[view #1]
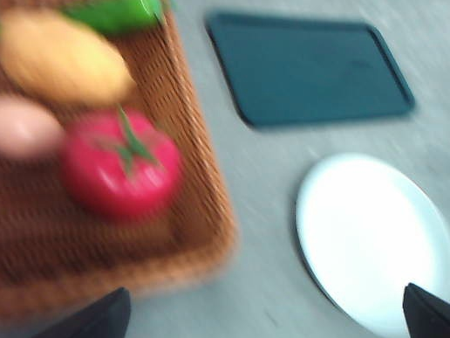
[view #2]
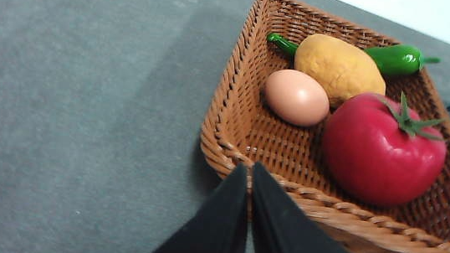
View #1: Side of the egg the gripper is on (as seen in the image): right
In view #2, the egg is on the right.
